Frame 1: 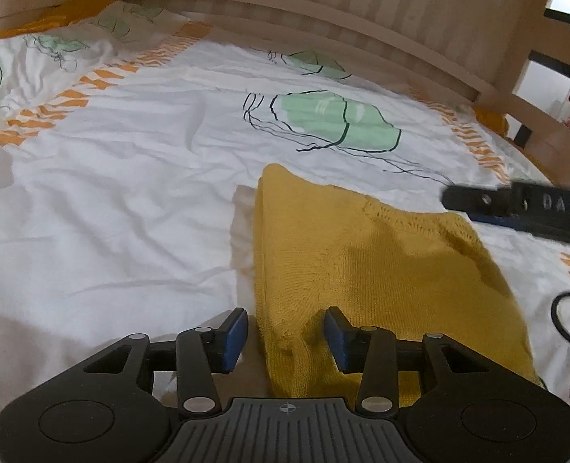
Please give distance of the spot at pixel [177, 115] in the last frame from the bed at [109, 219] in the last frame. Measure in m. 0.205
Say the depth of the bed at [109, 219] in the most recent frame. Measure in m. 0.177
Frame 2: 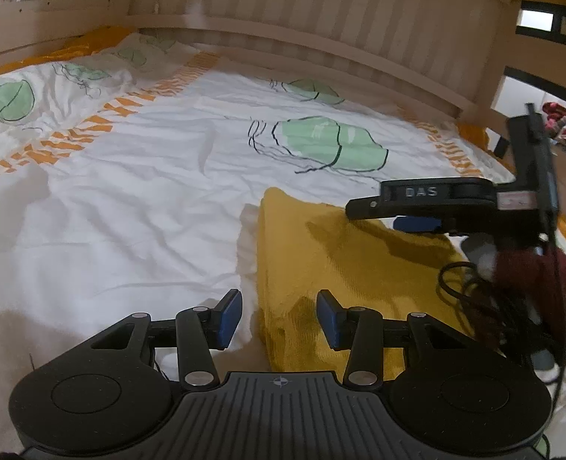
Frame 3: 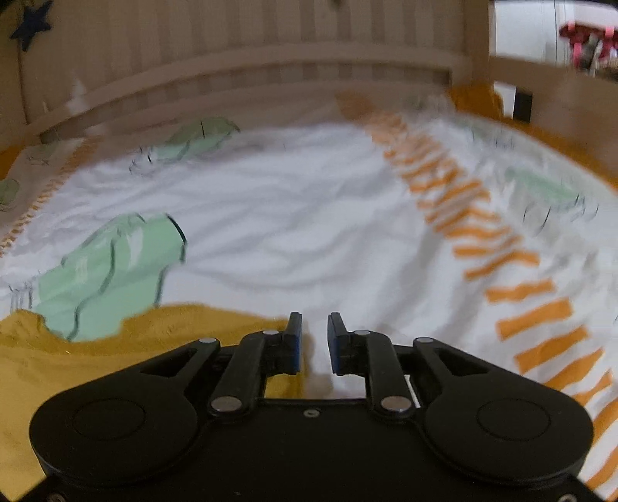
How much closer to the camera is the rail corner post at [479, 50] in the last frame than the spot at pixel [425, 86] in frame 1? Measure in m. 0.367
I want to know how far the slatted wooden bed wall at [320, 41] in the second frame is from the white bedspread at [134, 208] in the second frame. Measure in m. 1.184
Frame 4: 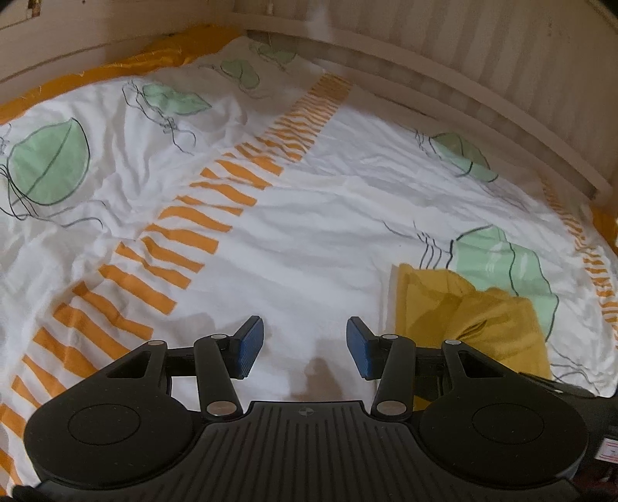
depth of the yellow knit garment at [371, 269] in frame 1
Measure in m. 0.169
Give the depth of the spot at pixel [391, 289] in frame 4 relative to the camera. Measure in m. 0.288
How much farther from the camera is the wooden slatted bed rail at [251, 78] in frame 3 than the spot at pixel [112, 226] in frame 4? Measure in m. 0.573
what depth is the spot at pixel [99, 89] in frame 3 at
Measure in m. 0.708
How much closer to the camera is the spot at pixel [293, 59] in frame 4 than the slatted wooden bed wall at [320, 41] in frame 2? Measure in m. 0.263
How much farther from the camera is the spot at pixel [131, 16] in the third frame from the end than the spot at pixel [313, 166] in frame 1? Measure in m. 0.530
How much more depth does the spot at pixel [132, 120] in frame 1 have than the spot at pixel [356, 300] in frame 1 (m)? 0.150
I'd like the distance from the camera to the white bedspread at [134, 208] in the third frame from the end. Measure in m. 0.224
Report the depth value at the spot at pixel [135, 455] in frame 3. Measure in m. 0.035
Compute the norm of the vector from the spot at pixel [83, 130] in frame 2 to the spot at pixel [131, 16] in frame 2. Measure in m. 1.065
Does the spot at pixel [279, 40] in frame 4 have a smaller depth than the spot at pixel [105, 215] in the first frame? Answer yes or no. No.
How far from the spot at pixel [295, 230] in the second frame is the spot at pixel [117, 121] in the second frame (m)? 0.389
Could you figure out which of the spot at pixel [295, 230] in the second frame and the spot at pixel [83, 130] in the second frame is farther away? spot at pixel [83, 130] in the second frame
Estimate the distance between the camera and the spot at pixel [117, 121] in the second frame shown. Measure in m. 0.387
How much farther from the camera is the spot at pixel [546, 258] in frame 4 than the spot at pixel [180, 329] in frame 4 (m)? 0.213
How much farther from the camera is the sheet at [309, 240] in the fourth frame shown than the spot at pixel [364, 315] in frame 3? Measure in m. 0.114
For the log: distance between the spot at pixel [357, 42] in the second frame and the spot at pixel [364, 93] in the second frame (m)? 0.286
